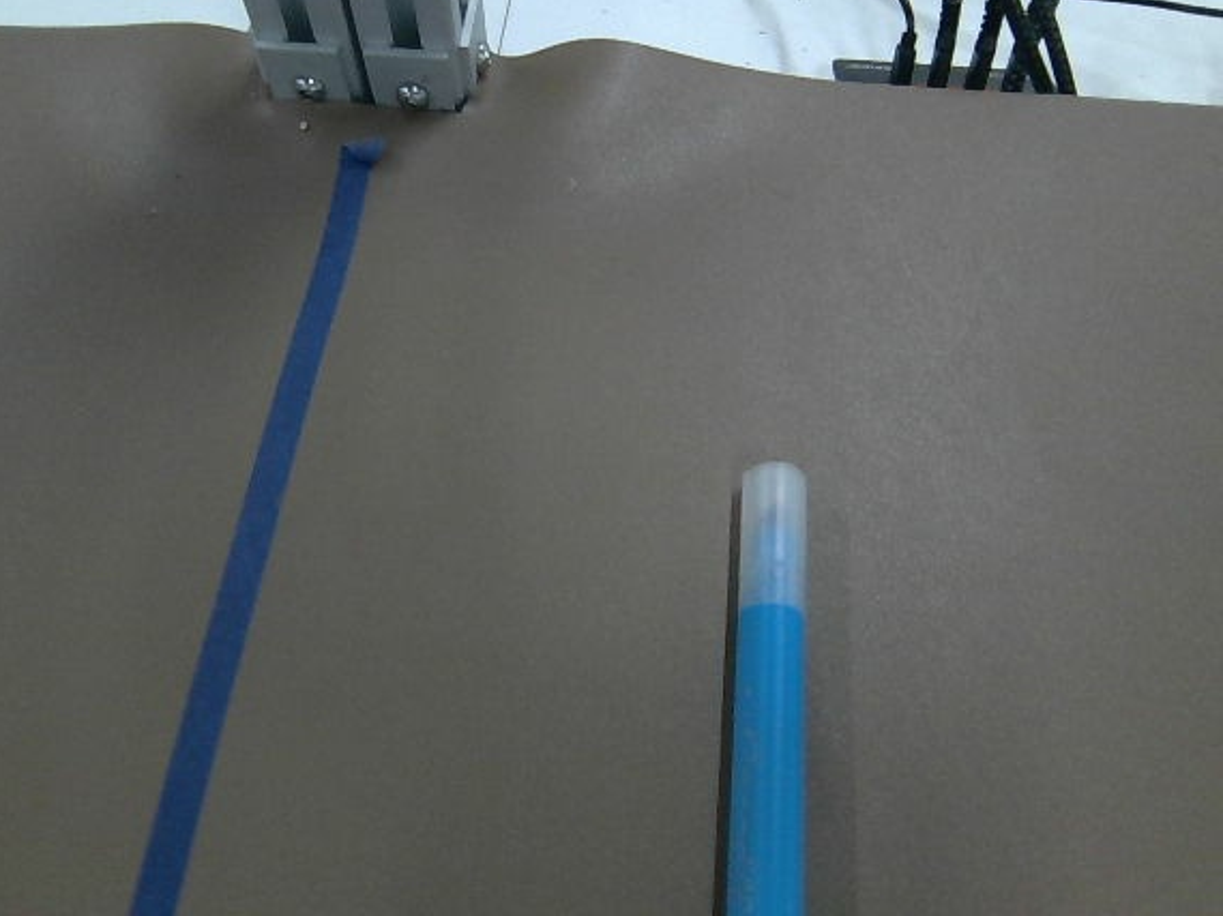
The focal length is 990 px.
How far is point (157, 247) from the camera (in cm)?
29.8
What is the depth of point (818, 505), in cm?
25.0
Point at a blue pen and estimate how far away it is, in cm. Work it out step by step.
Pixel: (767, 702)
Edges: (734, 689), (802, 689)
Span in the image = 802 - 734 = 68 px
Real span: about 1.5 cm
Distance = focal length * real span / span in the image = 990 * 1.5 / 68 = 21.8 cm
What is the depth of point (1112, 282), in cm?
27.7
